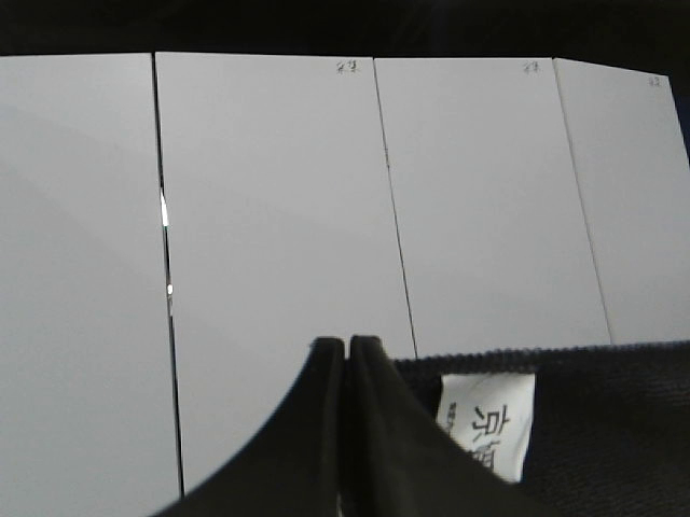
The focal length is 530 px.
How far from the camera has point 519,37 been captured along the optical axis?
75.50 inches

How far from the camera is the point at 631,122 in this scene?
107.8cm

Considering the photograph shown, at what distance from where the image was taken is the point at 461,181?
3.065 feet

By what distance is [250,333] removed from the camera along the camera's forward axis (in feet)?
2.582

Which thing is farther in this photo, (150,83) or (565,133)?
(565,133)

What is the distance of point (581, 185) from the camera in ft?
3.307

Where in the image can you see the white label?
[487,423]

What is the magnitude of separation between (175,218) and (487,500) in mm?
772

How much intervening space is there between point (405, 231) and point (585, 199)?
375 mm

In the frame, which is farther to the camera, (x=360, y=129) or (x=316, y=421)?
(x=360, y=129)

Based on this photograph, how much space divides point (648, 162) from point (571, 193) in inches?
8.28

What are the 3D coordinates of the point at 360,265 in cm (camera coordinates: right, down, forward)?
(2.8, 4.9, 85.5)

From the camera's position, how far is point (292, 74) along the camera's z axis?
883 mm

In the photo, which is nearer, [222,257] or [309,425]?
[309,425]

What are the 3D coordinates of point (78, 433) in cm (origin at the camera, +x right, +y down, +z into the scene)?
(-34.5, 25.9, 69.9)

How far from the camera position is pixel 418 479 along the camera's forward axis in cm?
6.6

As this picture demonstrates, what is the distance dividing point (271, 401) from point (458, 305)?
1.122 feet

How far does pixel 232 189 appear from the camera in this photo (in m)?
0.818
